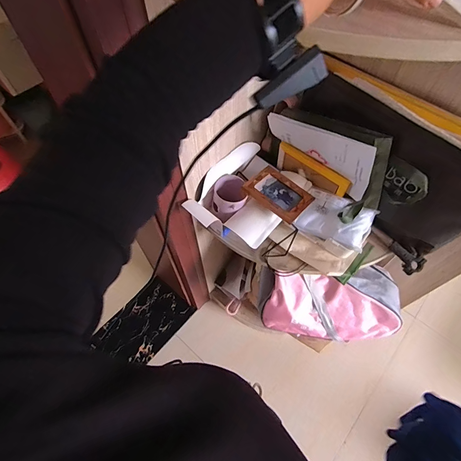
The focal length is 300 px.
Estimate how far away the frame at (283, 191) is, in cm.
76.8
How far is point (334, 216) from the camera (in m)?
0.728
